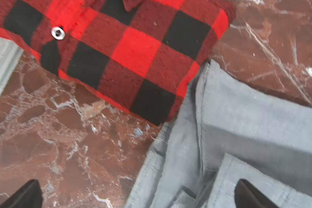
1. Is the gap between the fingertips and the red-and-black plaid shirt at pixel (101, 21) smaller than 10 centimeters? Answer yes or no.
no
